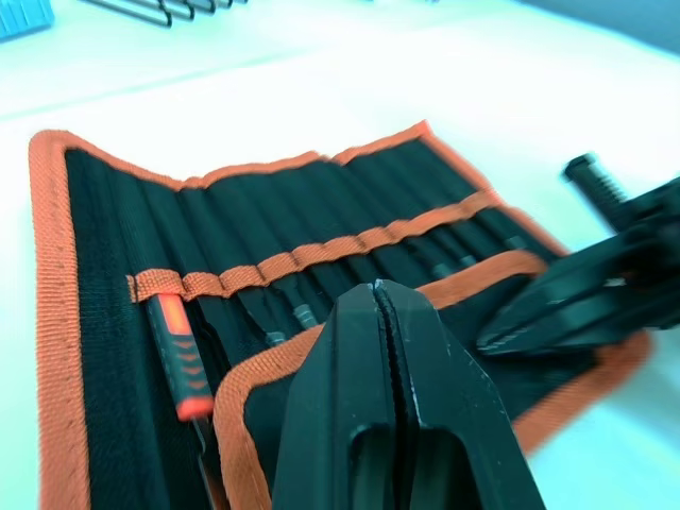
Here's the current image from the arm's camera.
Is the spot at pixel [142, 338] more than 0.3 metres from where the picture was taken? No.
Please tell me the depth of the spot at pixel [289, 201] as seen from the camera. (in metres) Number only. 0.189
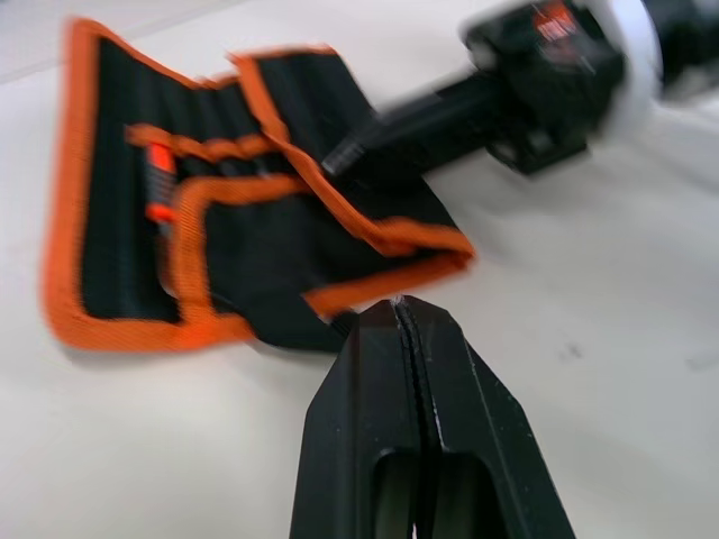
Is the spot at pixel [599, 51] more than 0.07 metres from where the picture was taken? Yes.
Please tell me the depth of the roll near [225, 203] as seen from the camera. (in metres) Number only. 0.171
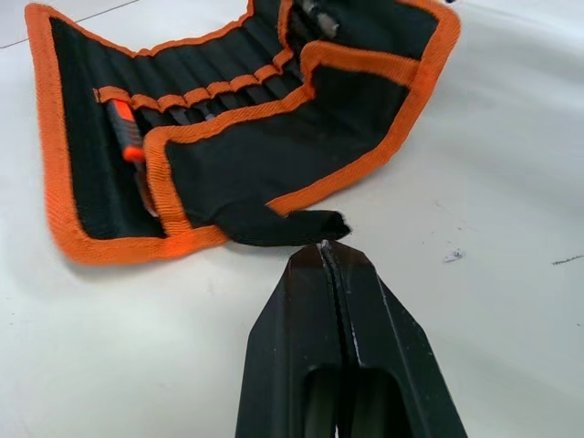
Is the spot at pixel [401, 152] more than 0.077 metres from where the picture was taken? Yes.
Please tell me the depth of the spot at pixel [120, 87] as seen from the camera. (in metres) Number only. 0.194
